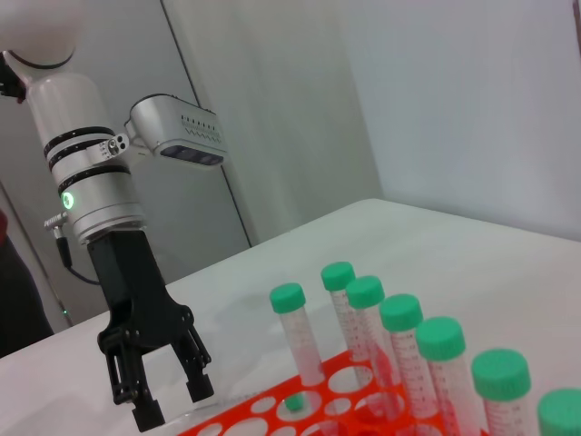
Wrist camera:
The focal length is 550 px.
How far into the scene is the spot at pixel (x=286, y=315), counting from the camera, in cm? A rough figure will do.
approx. 34 centimetres
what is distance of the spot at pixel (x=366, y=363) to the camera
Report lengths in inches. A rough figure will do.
approx. 14 inches
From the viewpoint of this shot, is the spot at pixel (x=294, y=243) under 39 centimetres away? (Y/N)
N
